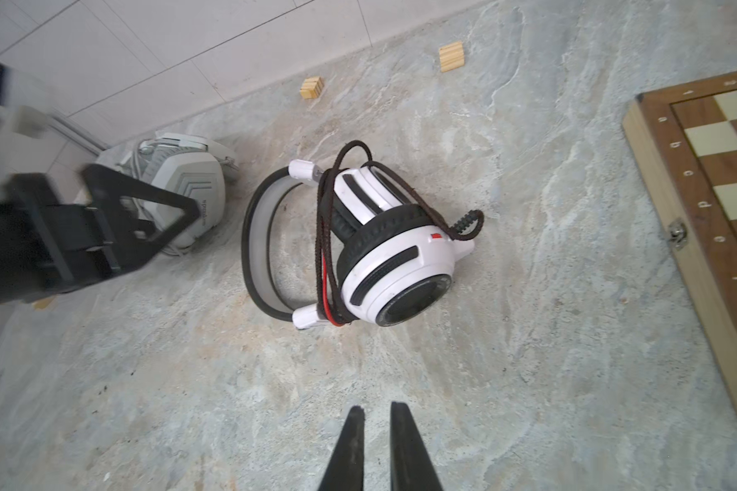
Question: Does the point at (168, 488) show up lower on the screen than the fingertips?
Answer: yes

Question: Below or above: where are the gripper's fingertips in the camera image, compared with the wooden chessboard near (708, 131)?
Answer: below

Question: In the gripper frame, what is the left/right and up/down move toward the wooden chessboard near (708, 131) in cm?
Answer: right 25.3cm; up 7.4cm

